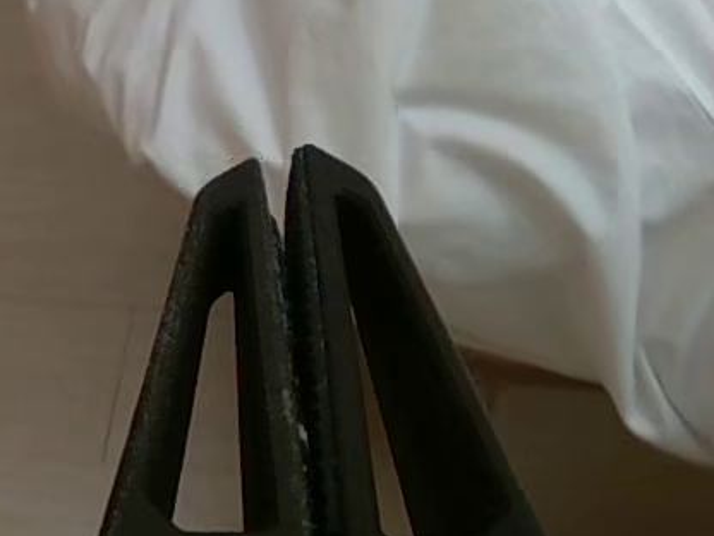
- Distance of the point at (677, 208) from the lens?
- 50.2 centimetres
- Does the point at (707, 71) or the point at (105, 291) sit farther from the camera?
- The point at (105, 291)
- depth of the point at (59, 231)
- 114.8 centimetres
